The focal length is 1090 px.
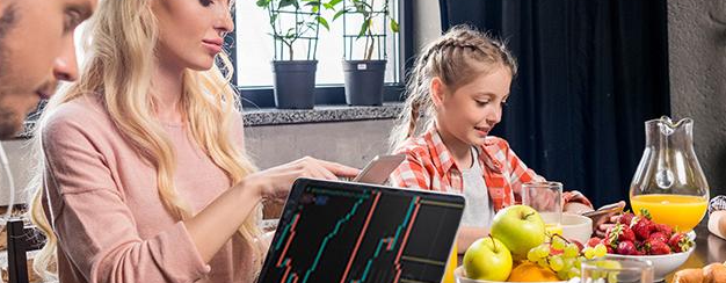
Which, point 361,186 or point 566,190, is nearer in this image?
point 361,186

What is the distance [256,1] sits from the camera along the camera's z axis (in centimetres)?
286

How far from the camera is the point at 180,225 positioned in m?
1.56

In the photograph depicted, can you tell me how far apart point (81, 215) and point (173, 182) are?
8.3 inches

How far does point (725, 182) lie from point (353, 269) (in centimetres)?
285

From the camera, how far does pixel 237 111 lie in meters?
2.05

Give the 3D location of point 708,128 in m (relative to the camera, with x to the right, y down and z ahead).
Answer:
(1.18, -0.05, 3.69)

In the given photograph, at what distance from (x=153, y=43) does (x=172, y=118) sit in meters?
0.13

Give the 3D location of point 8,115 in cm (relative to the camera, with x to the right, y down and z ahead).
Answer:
(-28, -2, 90)

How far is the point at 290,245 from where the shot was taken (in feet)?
4.00

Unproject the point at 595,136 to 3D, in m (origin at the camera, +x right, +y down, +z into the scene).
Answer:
(0.71, -0.02, 3.28)

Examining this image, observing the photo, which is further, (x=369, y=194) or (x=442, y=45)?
(x=442, y=45)

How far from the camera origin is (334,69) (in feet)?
10.4

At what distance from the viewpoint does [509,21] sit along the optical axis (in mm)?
3032

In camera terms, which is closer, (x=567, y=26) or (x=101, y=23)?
(x=101, y=23)

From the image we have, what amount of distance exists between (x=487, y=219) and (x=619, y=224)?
0.85m

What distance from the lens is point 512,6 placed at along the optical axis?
3035mm

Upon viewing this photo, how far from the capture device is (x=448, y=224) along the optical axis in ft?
3.50

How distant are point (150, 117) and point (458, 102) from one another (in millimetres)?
798

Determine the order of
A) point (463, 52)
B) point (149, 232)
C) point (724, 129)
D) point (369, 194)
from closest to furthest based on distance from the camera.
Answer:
point (369, 194) → point (149, 232) → point (463, 52) → point (724, 129)

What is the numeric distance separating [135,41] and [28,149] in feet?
2.61

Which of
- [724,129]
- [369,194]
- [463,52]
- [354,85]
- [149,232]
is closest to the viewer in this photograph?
[369,194]

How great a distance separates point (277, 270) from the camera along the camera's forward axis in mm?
1221
